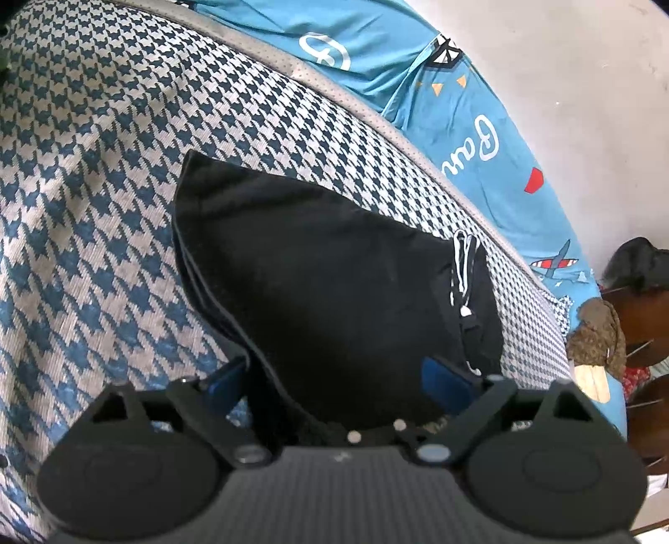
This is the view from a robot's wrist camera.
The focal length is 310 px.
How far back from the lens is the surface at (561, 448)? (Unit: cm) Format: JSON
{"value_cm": 5.1}
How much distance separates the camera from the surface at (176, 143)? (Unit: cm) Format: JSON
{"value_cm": 19.1}
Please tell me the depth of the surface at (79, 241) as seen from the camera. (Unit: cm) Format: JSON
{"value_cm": 12.7}
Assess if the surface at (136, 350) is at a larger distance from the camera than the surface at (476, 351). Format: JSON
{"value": false}
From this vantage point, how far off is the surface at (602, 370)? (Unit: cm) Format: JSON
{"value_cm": 66.7}
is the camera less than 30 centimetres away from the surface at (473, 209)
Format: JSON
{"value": false}
